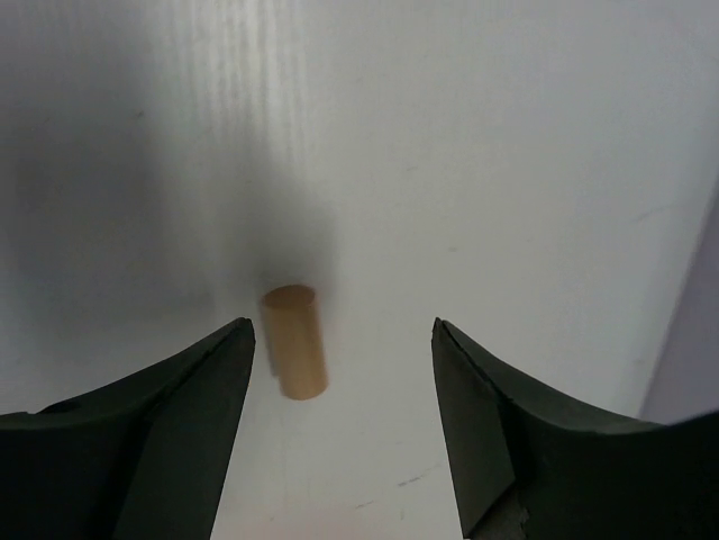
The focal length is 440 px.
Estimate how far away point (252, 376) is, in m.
0.222
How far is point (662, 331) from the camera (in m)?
0.356
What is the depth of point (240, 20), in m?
0.161
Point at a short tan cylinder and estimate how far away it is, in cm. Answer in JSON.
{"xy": [290, 314], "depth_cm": 19.1}
